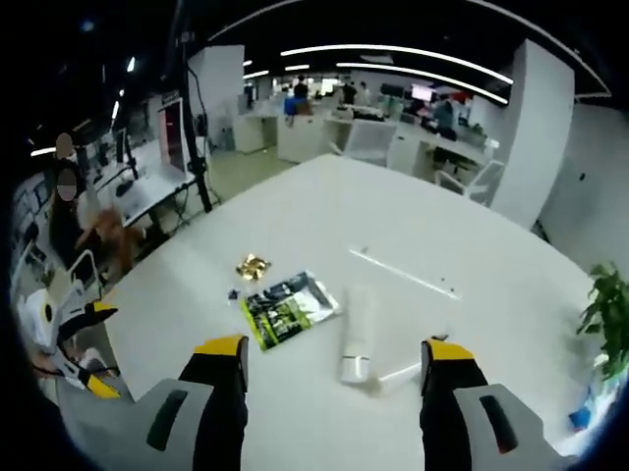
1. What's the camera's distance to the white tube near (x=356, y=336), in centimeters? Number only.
32.4
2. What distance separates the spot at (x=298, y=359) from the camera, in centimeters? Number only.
29.2
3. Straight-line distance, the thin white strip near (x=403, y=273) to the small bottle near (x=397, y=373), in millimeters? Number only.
224
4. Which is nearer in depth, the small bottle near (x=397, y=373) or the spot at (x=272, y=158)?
small bottle near (x=397, y=373)
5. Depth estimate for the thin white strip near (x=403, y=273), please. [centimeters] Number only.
43.6
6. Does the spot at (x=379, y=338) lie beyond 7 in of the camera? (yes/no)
yes
